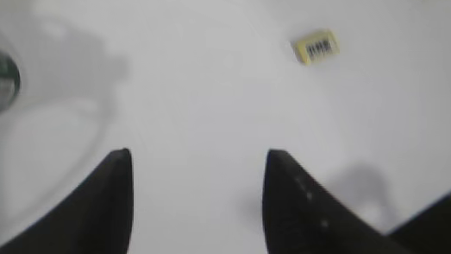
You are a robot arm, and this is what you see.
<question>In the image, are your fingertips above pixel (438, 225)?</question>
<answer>Yes.</answer>
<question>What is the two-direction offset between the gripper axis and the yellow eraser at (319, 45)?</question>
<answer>10.8 cm to the right and 4.1 cm down.</answer>
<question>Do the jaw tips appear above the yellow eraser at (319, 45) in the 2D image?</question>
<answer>No.</answer>
